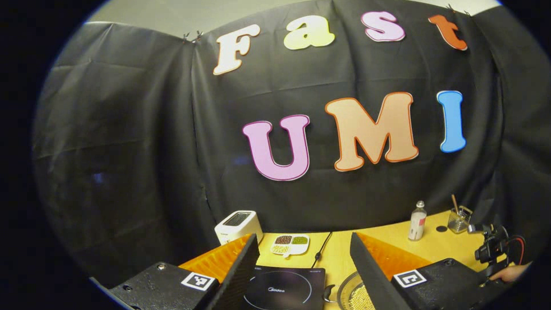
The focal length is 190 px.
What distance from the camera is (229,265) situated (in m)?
0.097

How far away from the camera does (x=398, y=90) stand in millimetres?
518

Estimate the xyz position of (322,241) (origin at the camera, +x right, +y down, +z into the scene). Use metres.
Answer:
(0.180, 0.403, 0.653)

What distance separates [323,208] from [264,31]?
0.969 m

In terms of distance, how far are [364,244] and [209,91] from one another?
3.099 feet

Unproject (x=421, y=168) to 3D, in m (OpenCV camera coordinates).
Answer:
(0.568, 0.064, 0.551)

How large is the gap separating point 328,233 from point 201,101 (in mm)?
947

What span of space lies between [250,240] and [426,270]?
0.130 meters

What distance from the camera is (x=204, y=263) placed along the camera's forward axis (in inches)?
3.67

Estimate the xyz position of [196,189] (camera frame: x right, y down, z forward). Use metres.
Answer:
(-0.408, 0.198, 0.856)

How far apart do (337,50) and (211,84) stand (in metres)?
0.622

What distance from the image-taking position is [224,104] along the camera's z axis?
31.78 inches

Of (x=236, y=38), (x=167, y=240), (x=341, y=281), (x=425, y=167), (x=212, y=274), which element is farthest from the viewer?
(x=236, y=38)

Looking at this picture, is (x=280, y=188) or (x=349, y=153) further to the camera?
(x=280, y=188)

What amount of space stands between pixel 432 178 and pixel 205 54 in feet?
4.374

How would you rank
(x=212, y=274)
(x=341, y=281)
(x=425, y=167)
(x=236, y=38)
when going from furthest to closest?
(x=236, y=38) > (x=425, y=167) > (x=341, y=281) > (x=212, y=274)

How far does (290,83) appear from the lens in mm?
673

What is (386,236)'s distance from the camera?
556mm

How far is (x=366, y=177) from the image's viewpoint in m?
0.634

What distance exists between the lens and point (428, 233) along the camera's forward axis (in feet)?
1.546

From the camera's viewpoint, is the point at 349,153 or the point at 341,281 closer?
the point at 341,281

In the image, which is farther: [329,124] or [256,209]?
[256,209]

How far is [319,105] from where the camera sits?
0.641 meters
